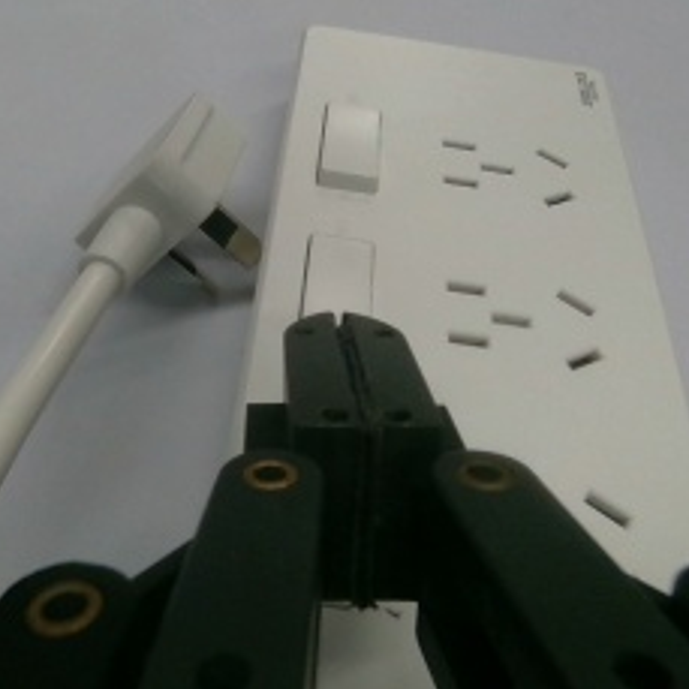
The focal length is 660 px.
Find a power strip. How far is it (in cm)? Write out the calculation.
Location: (458, 230)
Endpoints: (263, 272), (665, 334)
Span in the image = sqrt((665 - 263)^2 + (334 - 272)^2) = 407 px
Actual span: about 8.3 cm
Depth = focal length * actual span / span in the image = 660 * 8.3 / 407 = 13.5 cm
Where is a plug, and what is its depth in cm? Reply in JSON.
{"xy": [160, 203], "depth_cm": 13.0}
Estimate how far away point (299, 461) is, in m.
0.072
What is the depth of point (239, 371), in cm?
14.8
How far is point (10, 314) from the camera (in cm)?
15.0
